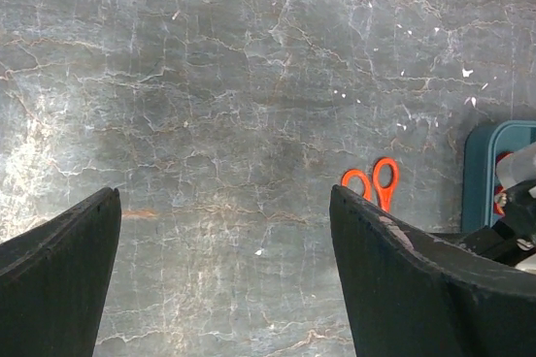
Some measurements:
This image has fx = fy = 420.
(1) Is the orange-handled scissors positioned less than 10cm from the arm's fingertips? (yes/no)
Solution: no
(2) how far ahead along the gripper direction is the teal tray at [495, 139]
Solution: The teal tray: 12.6cm.
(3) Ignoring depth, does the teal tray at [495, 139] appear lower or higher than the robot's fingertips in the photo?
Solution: In the photo, the teal tray at [495, 139] appears higher than the robot's fingertips.
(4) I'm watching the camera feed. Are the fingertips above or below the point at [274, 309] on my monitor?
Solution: The fingertips appear above the point at [274, 309] in the image.
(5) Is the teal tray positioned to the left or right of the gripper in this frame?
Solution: Right.
